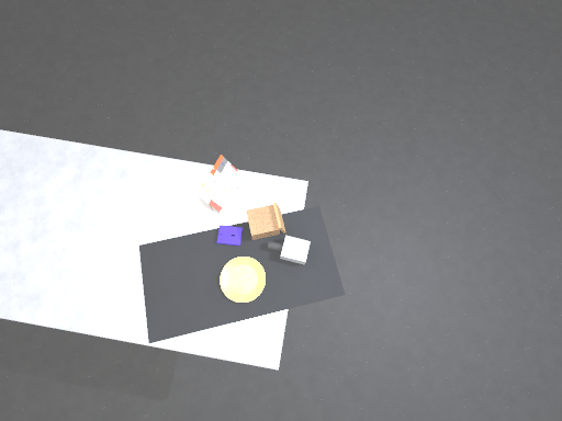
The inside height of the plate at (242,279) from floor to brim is 0.8 cm.
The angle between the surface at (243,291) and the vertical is 86°.
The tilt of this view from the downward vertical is 19°.
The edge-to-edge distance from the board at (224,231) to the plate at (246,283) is 3.5 cm.
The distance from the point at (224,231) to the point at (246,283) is 17.4 cm.
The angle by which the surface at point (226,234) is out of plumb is 90°.
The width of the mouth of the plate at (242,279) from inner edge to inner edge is 13.3 cm.
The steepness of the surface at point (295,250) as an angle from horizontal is 0°.
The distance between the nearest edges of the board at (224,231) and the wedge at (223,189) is 3.8 cm.
